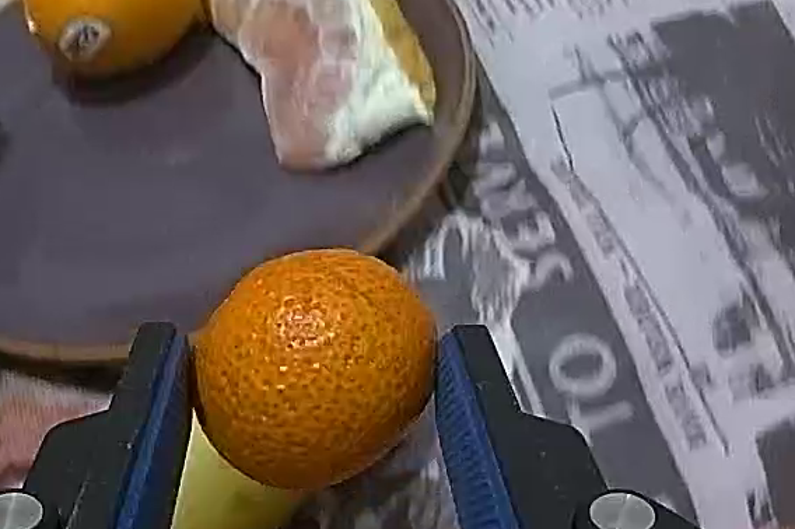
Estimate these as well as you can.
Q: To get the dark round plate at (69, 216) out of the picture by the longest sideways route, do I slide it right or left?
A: Right.
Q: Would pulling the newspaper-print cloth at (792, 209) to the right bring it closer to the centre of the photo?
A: No.
